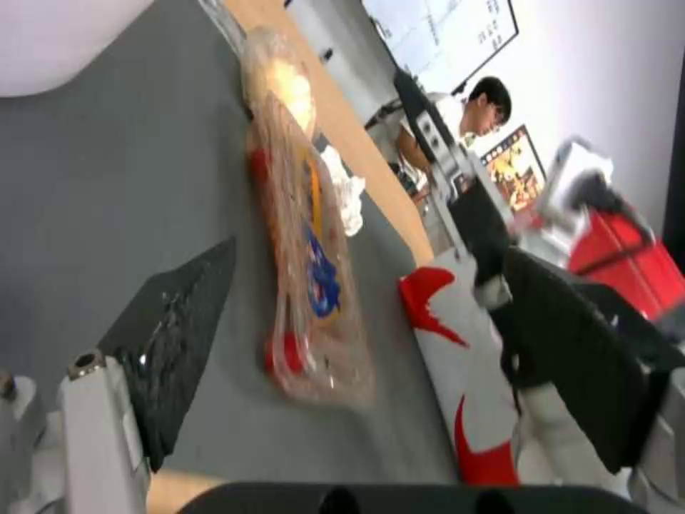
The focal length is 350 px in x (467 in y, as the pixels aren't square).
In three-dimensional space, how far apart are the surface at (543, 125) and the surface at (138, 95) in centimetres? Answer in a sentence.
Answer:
I'd say 441.5 centimeters.
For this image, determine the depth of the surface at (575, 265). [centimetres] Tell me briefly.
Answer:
Close to 36.4 centimeters.
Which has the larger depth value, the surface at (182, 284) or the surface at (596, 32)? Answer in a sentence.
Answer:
The surface at (596, 32) is further away.
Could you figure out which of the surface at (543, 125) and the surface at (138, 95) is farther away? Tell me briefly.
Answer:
The surface at (543, 125), by depth.
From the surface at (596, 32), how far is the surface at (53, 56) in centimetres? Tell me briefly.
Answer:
Close to 428.1 centimeters.
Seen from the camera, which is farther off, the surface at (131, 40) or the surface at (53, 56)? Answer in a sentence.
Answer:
The farther one is the surface at (131, 40).
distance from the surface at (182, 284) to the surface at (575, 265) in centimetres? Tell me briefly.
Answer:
Approximately 39.6 centimeters.
